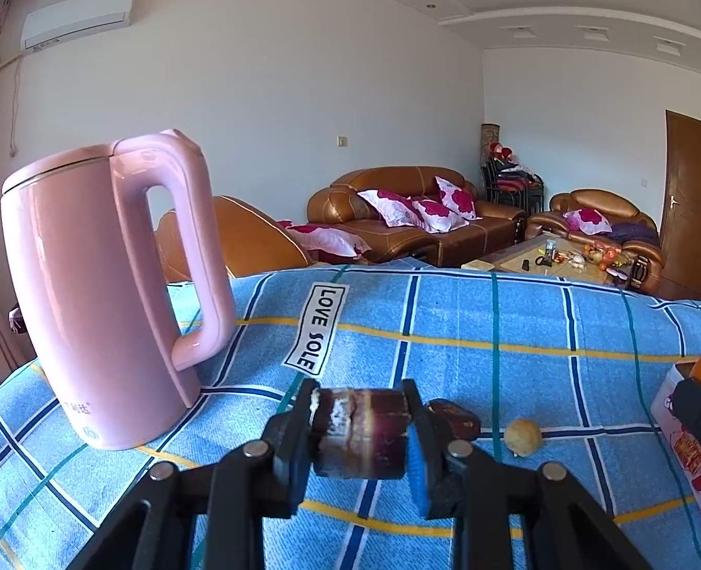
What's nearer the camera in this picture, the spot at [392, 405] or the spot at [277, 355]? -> spot at [392, 405]
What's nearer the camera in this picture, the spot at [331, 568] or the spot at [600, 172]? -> spot at [331, 568]
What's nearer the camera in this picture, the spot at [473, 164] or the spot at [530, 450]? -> spot at [530, 450]
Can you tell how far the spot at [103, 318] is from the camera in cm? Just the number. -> 15.9
